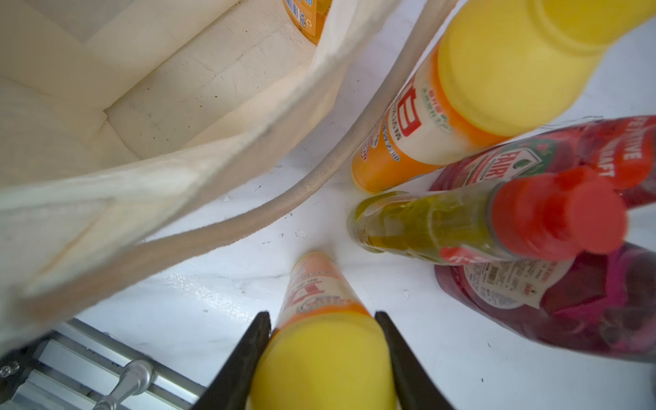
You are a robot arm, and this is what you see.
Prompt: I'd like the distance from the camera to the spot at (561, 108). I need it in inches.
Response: 3.2

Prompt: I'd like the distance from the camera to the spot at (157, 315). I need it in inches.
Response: 9.8

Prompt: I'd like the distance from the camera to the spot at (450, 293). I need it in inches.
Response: 10.1

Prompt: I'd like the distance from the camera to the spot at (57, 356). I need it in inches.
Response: 9.5

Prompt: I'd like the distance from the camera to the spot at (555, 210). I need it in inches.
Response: 3.0

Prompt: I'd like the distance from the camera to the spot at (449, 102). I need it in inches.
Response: 3.7

